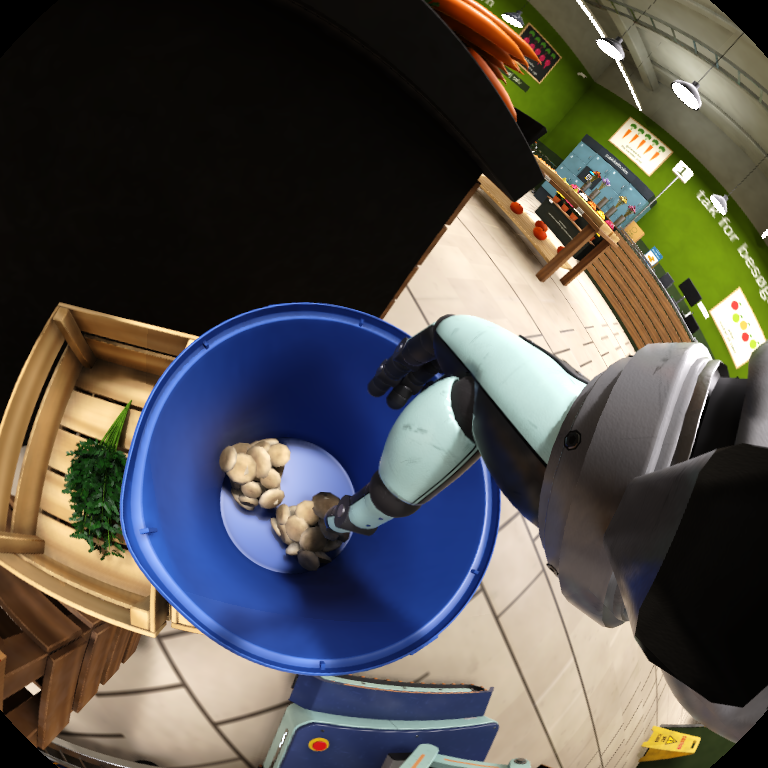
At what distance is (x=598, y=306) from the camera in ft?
10.02

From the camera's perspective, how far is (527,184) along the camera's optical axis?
407mm

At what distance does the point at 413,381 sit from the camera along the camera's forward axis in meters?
0.20

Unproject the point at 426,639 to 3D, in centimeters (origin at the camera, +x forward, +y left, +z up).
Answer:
(15.7, -2.9, -17.7)

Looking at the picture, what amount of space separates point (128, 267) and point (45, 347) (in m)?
0.17

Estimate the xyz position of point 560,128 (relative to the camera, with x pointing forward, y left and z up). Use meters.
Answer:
(4.161, -3.878, 5.613)

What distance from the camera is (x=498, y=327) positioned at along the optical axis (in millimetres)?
105

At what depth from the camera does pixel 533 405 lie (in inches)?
2.53

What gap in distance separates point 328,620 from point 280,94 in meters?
0.52

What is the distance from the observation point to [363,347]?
11.30 inches

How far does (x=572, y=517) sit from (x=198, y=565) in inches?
9.59

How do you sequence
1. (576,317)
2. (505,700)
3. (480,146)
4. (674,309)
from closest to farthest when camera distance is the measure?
(480,146)
(505,700)
(576,317)
(674,309)

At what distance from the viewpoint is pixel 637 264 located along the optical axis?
2.85 meters

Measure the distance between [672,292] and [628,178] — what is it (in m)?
2.19

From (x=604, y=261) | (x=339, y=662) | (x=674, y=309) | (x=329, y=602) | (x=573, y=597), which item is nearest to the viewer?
(x=573, y=597)

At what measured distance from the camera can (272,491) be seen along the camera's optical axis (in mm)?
321

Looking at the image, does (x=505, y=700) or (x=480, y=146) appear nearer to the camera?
(x=480, y=146)

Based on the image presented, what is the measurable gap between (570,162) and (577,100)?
194.4cm

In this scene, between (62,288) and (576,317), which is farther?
(576,317)

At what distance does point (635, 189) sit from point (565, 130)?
2332mm

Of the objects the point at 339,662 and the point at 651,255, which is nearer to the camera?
the point at 339,662

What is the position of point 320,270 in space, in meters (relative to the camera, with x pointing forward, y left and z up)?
(0.530, 0.118, 0.211)

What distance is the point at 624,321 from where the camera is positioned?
3.23 meters
